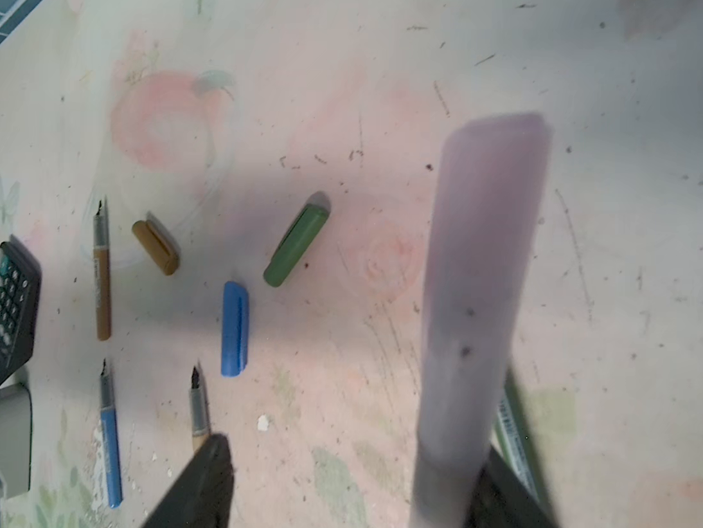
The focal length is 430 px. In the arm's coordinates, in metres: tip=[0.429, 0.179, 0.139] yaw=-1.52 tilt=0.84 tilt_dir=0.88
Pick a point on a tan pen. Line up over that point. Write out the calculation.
Tan pen: at (102, 213)
Spot straight below the gripper: (511, 343)
Gap right in the picture ≈ -0.378 m
Gap up in the picture ≈ 0.063 m
Picture right, in the arm's axes = (cos(yaw), sin(yaw)) = (cos(-1.52), sin(-1.52)) = (0.051, -0.999)
Picture up, in the arm's axes = (-sin(yaw), cos(yaw)) = (0.999, 0.051)
Move = gap right · picture right + gap up · picture up = -0.378 · (0.051, -0.999) + 0.063 · (0.999, 0.051) = (0.044, 0.381) m
Target = tip + move = (0.429, 0.179) + (0.044, 0.381) = (0.473, 0.560) m
Distance to move = √(0.044² + 0.381²) = 0.384 m
Lined up already (within 0.02 m)? 0.384 ≥ 0.02, so no
